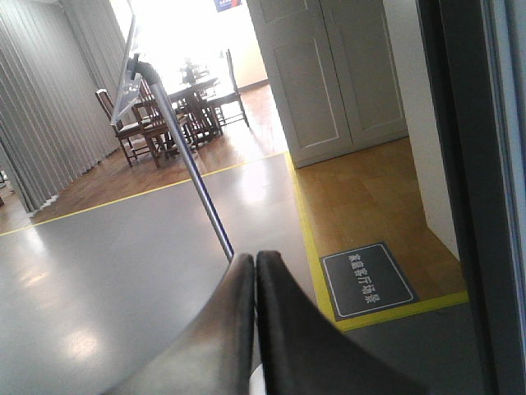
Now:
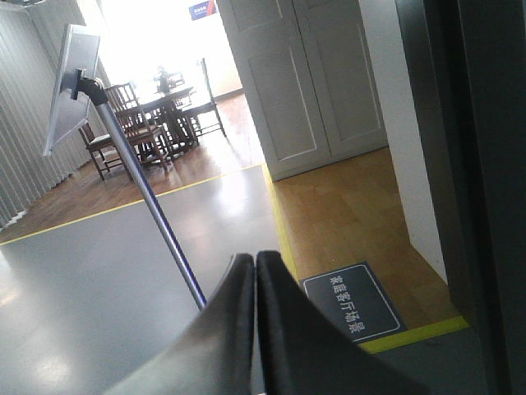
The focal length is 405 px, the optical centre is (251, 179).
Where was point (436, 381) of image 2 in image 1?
[444, 345]
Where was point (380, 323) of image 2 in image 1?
[394, 295]
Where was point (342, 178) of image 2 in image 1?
[362, 165]
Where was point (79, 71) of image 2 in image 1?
[137, 54]
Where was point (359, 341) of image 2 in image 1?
[374, 310]
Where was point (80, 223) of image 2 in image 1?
[111, 206]
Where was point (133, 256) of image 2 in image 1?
[162, 235]
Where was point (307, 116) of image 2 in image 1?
[330, 105]
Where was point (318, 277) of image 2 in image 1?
[337, 255]
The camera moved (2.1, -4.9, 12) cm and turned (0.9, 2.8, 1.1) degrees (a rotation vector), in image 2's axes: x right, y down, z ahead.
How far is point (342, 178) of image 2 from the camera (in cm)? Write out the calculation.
In image 1: (362, 165)
Lens distortion: small
With the camera's turn undone = (362, 165) rotated by (-0.9, -2.8, -1.1) degrees = (341, 170)
Disparity in y = 170 - 178 = -8 px, too small to triangulate
Depth ≈ 259.1 cm
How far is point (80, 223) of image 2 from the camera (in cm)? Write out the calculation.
In image 1: (111, 206)
Lens distortion: small
With the camera's turn undone = (111, 206) rotated by (-0.9, -2.8, -1.1) degrees = (89, 216)
Disparity in x = 89 - 80 = 9 px, too small to triangulate
Depth ≈ 357.3 cm
